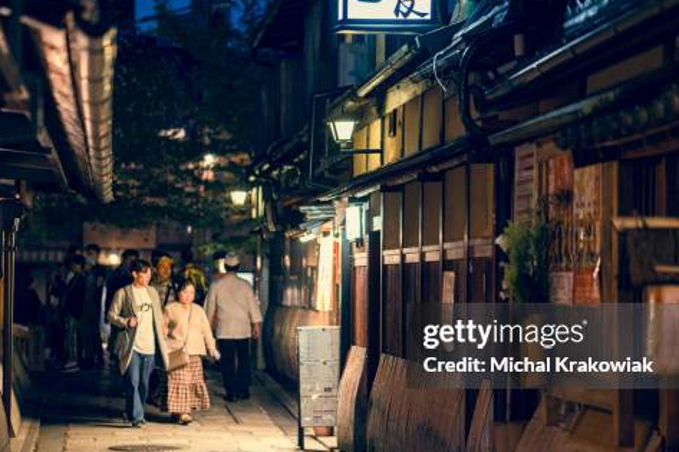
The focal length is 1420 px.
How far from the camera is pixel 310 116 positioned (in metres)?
25.6

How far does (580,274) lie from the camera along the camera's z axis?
1089 centimetres

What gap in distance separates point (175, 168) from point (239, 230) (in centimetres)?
380

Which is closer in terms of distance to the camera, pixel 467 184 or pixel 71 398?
pixel 467 184

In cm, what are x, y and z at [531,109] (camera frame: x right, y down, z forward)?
(177, -107, 1314)

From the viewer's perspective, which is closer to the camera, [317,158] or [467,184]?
[467,184]

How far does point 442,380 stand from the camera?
14.9m

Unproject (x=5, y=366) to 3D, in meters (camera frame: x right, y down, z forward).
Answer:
(-4.77, 2.01, 20.20)

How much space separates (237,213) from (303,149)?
18.8 metres

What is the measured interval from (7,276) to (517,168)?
1051cm

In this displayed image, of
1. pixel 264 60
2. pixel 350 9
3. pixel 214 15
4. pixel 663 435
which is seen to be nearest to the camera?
pixel 663 435

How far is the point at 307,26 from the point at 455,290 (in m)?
17.8

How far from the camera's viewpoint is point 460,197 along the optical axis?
15456mm

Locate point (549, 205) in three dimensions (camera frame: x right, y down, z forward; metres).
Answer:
(1.76, -0.17, 11.96)

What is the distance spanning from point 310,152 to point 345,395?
619 centimetres

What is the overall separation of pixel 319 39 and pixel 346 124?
858cm

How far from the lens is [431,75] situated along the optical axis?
16.4 m

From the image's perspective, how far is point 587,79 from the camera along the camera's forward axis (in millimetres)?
11687

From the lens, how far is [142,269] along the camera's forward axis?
2295cm

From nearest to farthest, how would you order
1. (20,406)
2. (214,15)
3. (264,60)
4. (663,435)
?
(663,435), (20,406), (264,60), (214,15)

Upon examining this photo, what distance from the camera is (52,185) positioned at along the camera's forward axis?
20695 mm

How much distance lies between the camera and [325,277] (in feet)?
84.9

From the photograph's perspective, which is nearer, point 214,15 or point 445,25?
point 445,25
